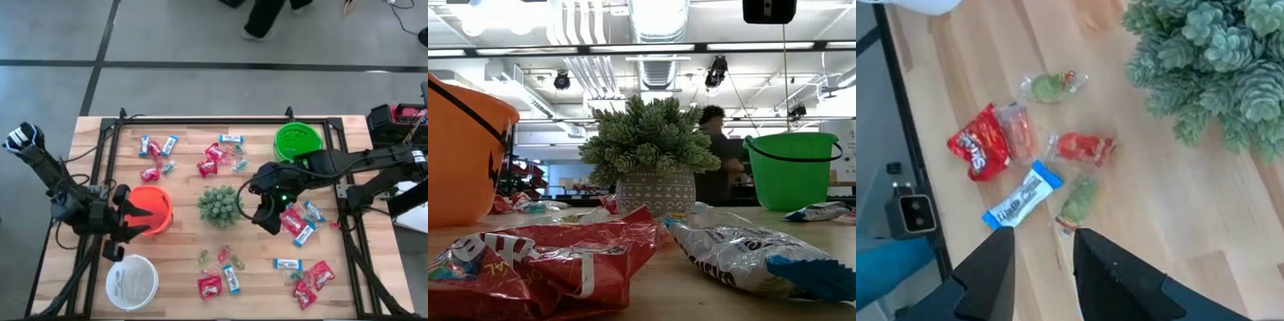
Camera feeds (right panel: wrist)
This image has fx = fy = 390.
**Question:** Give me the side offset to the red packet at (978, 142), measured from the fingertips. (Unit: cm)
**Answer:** left 5.2 cm

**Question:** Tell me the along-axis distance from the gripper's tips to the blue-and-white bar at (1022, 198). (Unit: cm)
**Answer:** 25.6 cm

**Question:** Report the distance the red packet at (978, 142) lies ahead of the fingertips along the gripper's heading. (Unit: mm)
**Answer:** 301 mm

